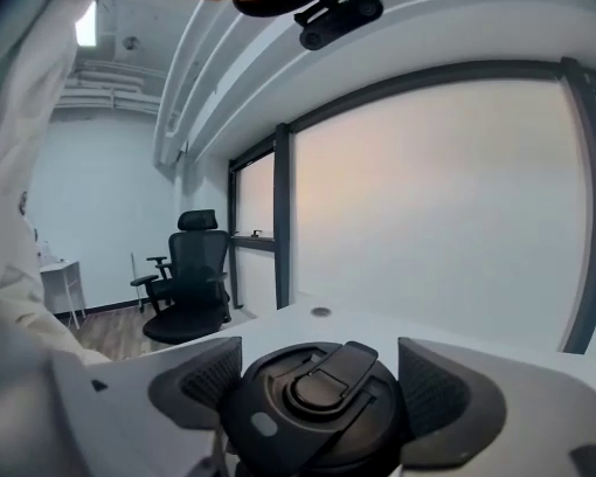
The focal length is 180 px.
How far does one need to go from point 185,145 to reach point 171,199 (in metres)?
0.86

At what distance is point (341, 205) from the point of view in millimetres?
1008

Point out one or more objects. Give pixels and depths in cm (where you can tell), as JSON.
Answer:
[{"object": "black office chair", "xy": [188, 274], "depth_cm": 138.0}, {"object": "black lid", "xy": [314, 409]}]

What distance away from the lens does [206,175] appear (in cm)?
187.0

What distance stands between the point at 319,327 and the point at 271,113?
1.38 metres

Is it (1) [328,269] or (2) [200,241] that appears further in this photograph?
(2) [200,241]

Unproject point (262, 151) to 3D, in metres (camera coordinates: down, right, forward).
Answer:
(-0.783, -0.328, 1.521)

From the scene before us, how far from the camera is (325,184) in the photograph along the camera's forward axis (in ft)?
3.58

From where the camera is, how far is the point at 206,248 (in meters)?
1.43

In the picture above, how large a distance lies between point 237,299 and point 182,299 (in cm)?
76.3

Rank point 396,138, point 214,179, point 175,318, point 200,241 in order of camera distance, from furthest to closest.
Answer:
1. point 214,179
2. point 200,241
3. point 175,318
4. point 396,138

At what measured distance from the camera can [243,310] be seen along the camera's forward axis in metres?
1.95

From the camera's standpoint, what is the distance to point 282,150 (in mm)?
1293

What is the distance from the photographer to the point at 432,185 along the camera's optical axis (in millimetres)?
636

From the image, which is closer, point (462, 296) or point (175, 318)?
point (462, 296)

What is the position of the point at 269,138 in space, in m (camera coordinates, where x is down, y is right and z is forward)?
(-0.870, -0.259, 1.450)

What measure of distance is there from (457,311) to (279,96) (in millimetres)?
1506

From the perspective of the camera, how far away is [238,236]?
1880 millimetres
